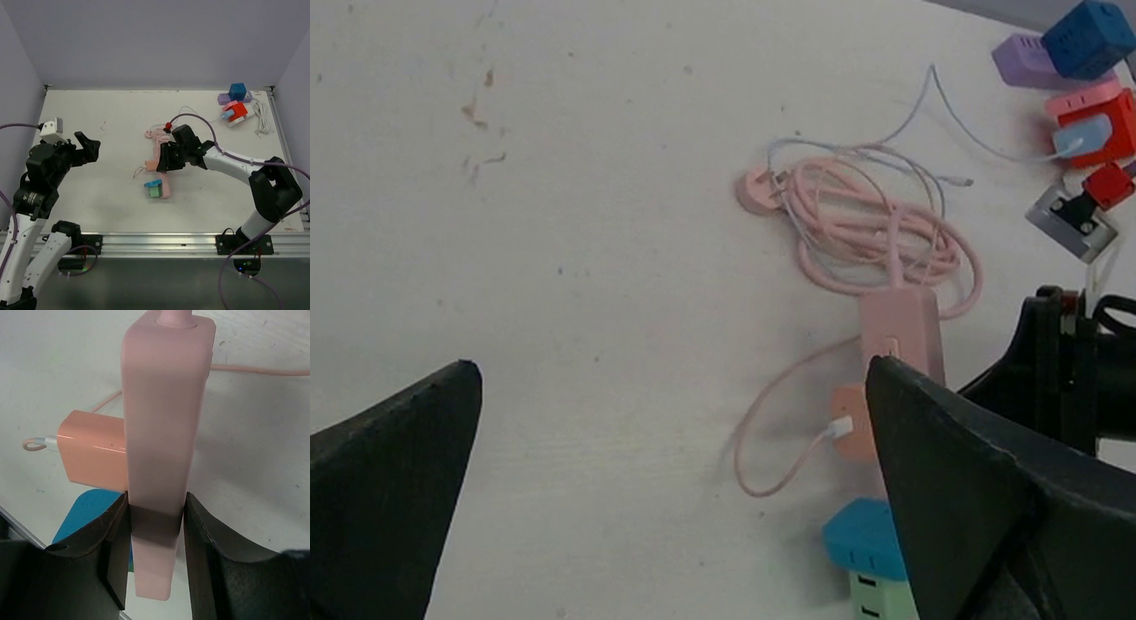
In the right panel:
The remaining forward travel before the fingers are even with the cube located at (866, 543) is 1.9 inches.
The orange plug located at (849, 412) is located 11.9 inches from the end effector's fingertips.
The distance separating the strip located at (898, 328) from the fingertips is 11.3 inches.
Measured sideways from the fingers, the position of the cube located at (866, 543) is 3.9 inches to the right.
